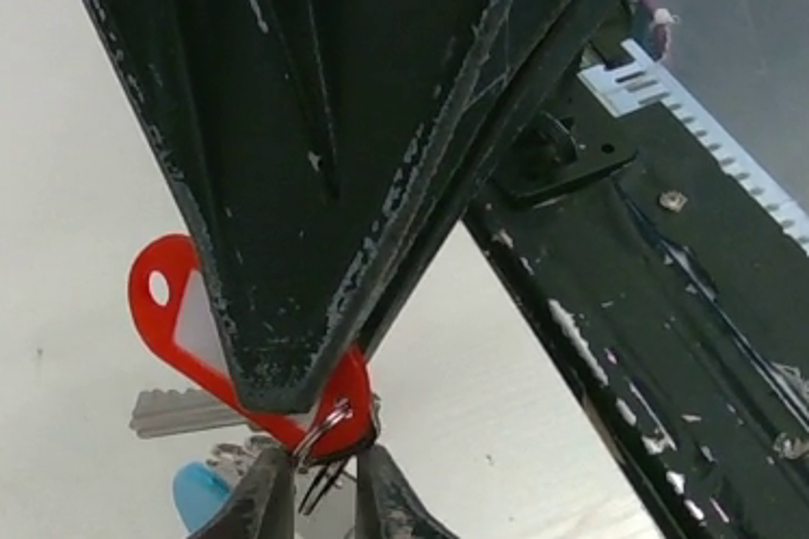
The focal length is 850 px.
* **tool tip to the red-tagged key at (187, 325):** 35 millimetres
